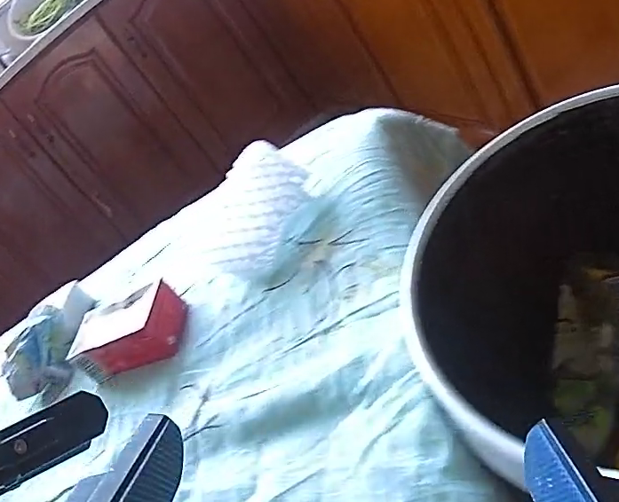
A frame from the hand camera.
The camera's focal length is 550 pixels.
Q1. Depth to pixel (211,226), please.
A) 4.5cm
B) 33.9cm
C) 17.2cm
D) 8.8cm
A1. B

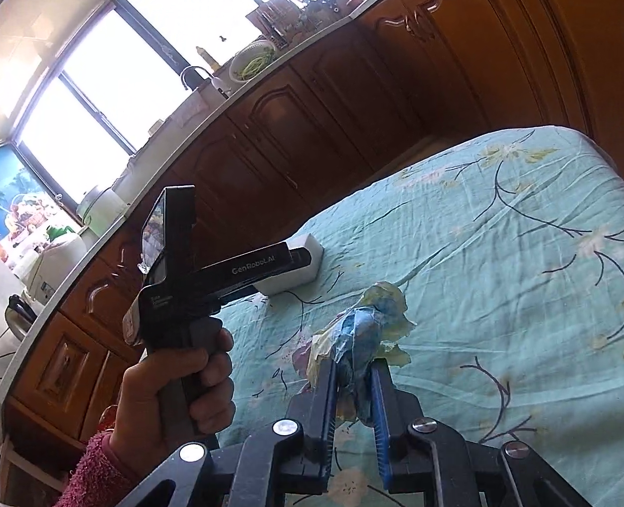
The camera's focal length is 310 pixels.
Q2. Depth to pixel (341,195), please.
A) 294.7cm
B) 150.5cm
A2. B

